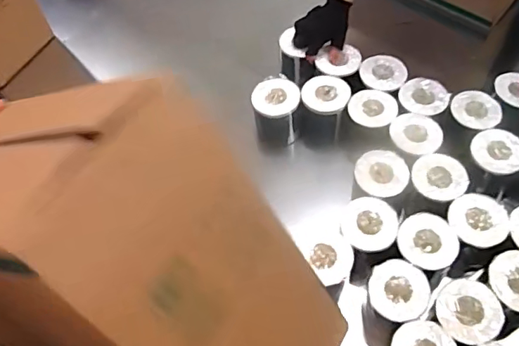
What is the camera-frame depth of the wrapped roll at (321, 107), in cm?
105.5
